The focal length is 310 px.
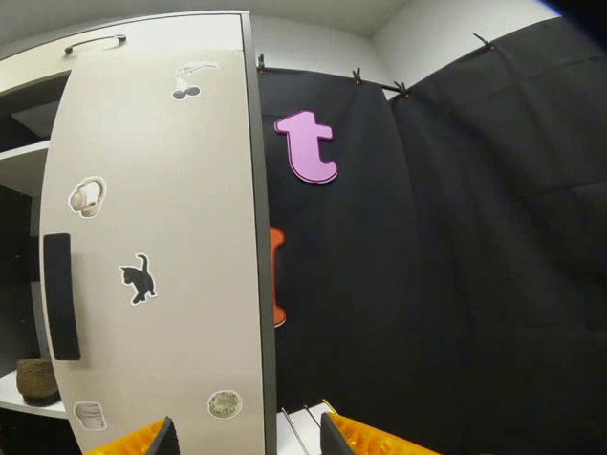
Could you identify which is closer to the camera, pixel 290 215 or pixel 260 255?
pixel 260 255

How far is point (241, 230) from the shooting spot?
37.9cm

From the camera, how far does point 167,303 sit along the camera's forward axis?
325 millimetres

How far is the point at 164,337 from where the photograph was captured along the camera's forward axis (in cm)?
31.5

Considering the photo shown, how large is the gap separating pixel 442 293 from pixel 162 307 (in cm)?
94.6

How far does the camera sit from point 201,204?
365mm

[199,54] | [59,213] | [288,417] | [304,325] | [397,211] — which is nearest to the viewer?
[59,213]

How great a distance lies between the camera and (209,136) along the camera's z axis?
38.9 cm

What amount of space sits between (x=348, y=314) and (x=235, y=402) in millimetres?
650

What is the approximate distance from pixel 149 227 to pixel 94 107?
22.6cm

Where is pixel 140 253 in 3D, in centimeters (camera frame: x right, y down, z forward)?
(-19.0, 3.1, 32.3)

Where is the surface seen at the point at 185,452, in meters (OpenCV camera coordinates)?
(-0.148, 0.350, 0.291)

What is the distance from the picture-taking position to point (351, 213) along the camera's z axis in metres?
1.020

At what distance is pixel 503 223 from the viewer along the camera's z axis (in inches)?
31.92

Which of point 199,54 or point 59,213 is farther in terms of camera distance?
point 199,54

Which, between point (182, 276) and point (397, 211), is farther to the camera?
point (397, 211)

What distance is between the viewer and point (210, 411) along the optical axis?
1.047 feet

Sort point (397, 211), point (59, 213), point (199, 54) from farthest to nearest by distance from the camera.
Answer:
point (397, 211) → point (199, 54) → point (59, 213)

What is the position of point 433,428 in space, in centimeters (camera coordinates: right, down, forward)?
(54.0, 79.2, 83.8)

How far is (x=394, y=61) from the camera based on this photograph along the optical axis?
4.548ft

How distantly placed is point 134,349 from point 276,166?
78.6 centimetres

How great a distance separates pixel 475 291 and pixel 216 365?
2.835 feet

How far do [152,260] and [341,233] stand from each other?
0.729m
